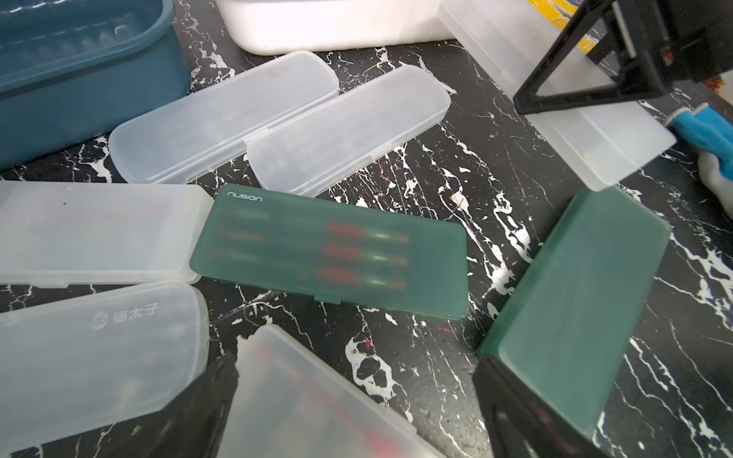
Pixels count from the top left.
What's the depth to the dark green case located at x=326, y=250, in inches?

7.6 inches from the camera.

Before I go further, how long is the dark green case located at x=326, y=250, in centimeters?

19.7 centimeters or so.

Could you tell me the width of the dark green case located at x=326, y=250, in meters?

0.071 meters wide.

